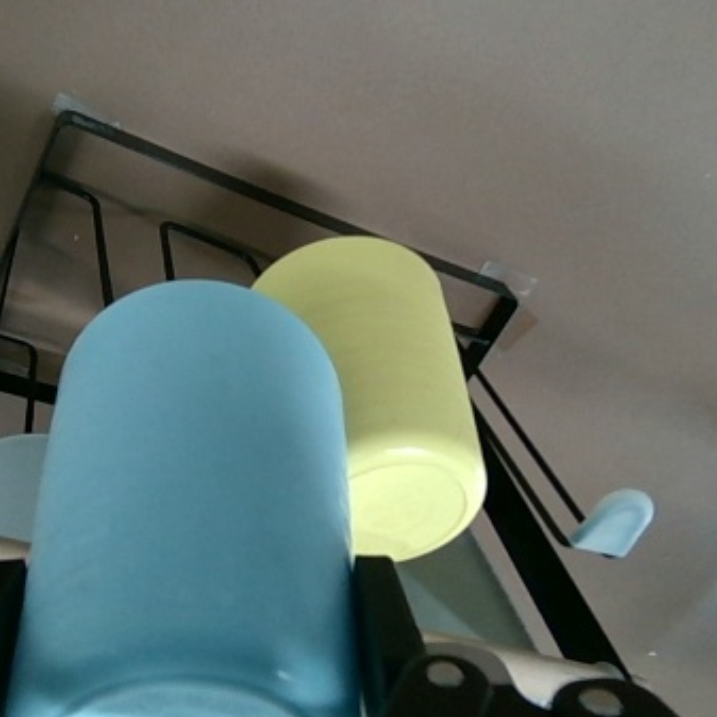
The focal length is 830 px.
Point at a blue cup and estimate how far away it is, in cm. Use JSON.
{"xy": [186, 656], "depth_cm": 11.8}
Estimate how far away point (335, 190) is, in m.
0.368
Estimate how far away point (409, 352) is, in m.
0.248
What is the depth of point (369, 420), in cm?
23.0
